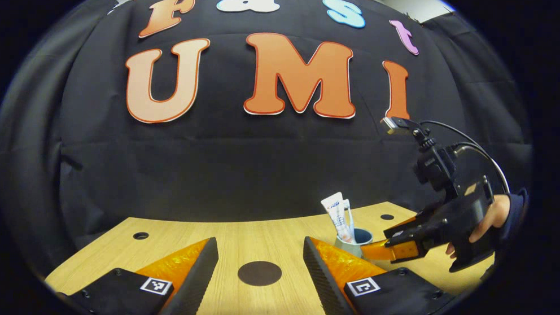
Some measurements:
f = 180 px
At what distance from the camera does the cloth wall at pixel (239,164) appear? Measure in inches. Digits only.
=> 21.6
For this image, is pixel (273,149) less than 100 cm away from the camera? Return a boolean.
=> True
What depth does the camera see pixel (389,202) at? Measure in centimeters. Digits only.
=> 76.9
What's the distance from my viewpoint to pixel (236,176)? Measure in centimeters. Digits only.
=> 55.3
